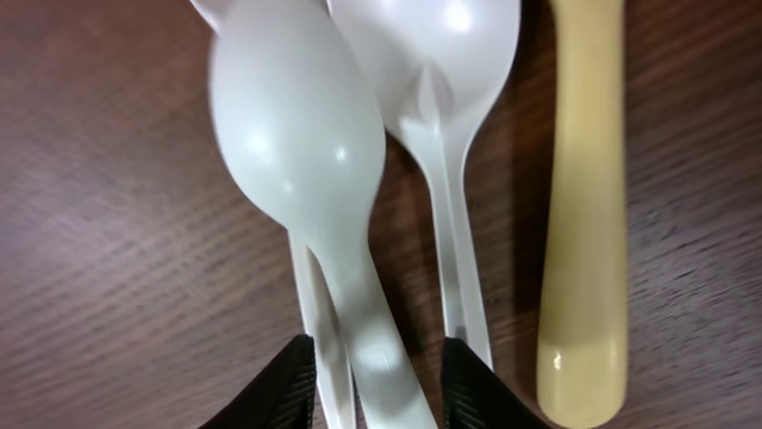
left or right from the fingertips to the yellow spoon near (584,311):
right
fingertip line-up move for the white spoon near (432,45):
1 centimeter to the right, then 7 centimeters up
